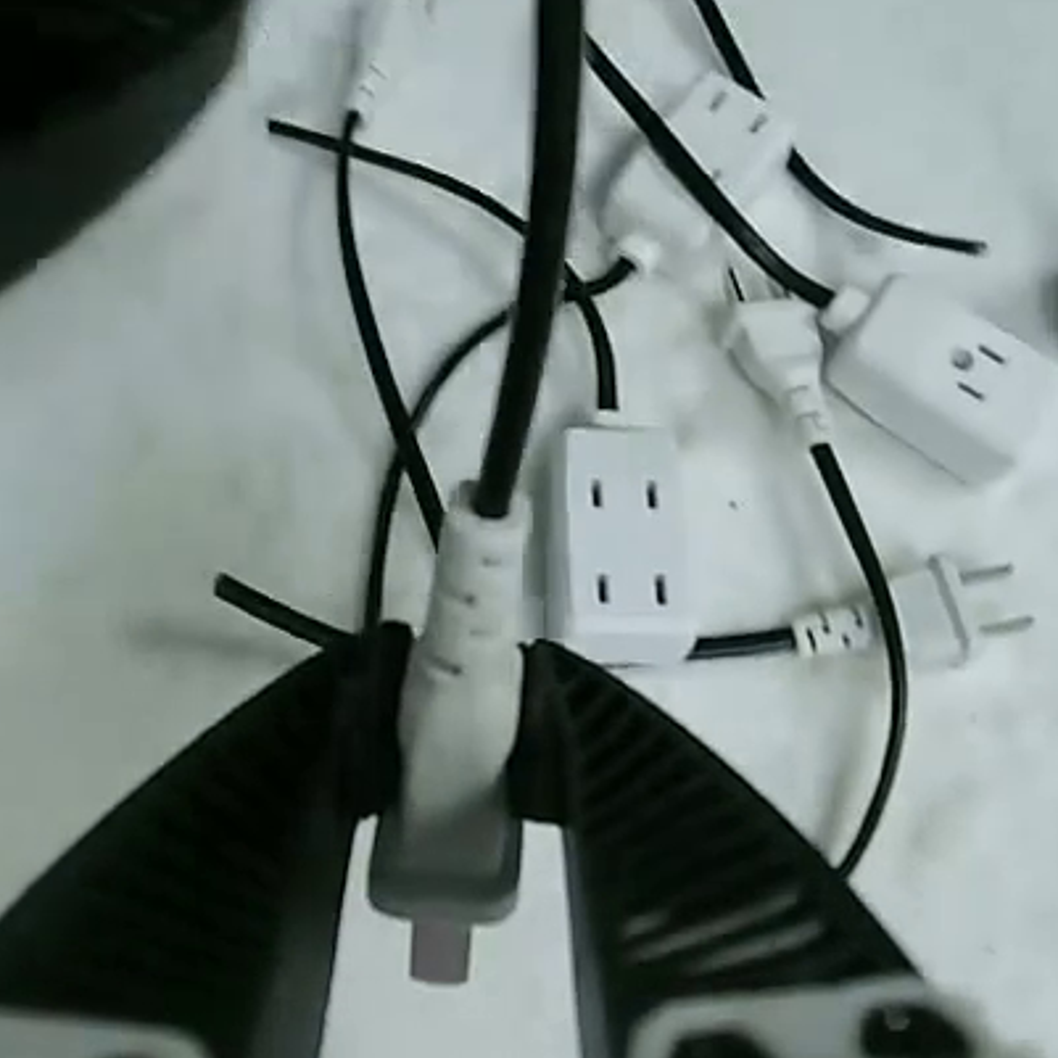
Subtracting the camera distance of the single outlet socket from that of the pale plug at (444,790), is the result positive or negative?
negative

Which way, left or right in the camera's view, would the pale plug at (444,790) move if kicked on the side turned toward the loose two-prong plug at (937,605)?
left

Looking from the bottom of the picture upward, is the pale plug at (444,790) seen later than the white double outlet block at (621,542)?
no

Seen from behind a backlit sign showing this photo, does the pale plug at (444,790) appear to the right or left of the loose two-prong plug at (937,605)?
right

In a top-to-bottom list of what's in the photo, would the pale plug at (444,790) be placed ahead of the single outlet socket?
no

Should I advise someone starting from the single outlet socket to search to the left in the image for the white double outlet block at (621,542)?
yes

